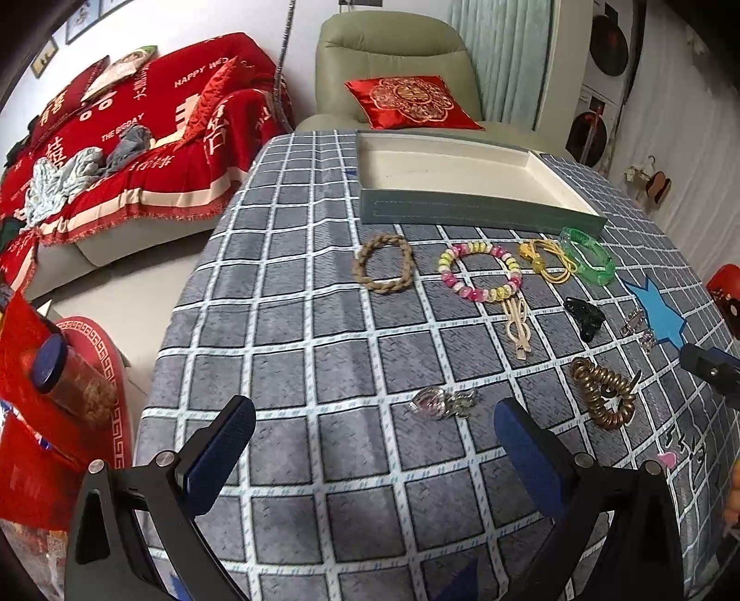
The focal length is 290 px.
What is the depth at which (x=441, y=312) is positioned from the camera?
18.6cm

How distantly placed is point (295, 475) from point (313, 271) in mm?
144

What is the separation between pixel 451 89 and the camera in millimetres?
956

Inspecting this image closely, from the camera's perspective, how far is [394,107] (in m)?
0.78

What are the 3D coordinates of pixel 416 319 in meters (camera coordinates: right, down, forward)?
(0.028, 0.002, 0.182)

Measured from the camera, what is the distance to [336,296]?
0.19 metres

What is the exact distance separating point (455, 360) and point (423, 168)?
27.5 centimetres

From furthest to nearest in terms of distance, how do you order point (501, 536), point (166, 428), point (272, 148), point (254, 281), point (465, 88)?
point (465, 88) → point (272, 148) → point (254, 281) → point (166, 428) → point (501, 536)

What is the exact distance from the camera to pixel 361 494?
0.12 m

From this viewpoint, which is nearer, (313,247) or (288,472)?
(288,472)

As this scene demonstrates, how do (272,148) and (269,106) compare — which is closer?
(272,148)

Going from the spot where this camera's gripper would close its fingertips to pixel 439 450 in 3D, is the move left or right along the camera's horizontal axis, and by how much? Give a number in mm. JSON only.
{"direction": "right", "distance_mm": 33}

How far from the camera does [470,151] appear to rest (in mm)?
372

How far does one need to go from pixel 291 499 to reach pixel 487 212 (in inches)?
10.51

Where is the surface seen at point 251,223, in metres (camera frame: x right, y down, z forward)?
(-0.117, -0.089, 0.247)

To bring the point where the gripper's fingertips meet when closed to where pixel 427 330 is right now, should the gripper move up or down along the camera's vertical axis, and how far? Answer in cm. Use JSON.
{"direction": "up", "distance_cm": 2.6}

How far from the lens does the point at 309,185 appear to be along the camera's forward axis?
298 mm

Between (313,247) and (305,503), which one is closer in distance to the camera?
(305,503)

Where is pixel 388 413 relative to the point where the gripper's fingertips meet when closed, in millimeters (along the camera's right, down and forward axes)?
(8, 16, 13)

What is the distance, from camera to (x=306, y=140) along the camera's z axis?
1.355ft

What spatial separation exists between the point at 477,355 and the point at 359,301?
0.09 m

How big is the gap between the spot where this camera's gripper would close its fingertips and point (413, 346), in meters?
0.05

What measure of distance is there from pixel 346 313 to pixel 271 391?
0.07m

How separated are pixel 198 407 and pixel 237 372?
0.03m

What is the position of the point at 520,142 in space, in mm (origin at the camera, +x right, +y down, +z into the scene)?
(521, -617, 777)

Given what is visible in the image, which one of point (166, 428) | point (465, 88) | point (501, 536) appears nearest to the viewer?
point (501, 536)

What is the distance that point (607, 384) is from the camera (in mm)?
141
